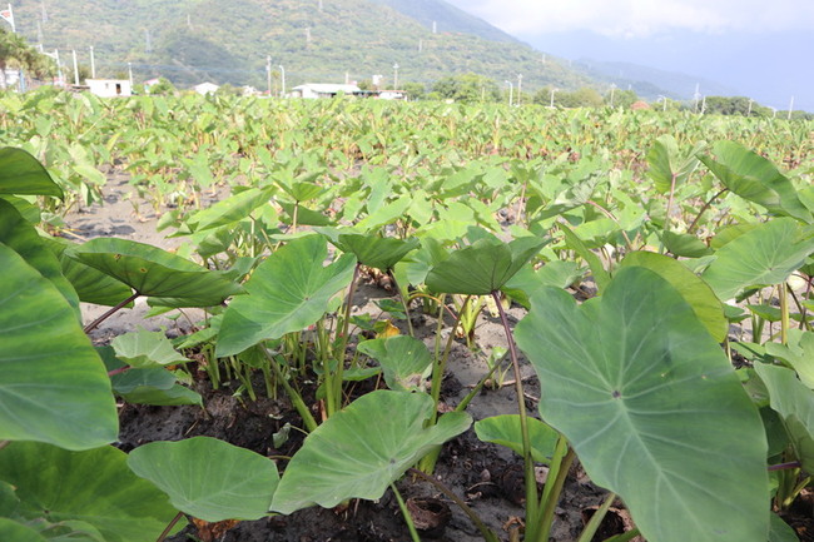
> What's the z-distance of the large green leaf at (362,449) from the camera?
1.41 m.
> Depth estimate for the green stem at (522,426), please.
1.41 m.
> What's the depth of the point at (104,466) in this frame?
1.39 m.
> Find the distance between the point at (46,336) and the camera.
1.38 m.
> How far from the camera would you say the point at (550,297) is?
1.40 m.
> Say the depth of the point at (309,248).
1.43 m.
